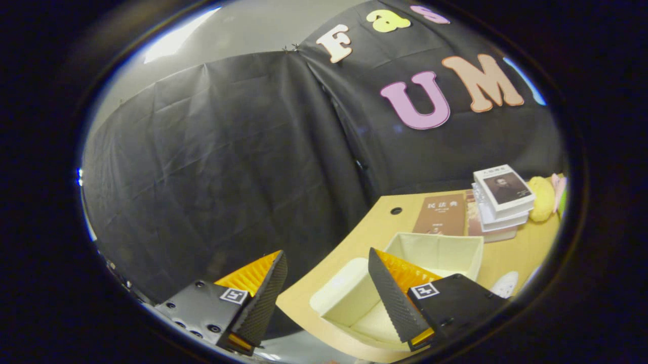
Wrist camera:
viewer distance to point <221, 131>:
569 millimeters.
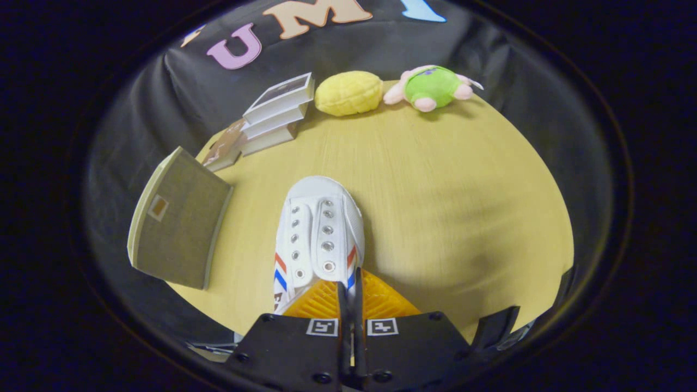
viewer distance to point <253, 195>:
321 millimeters.
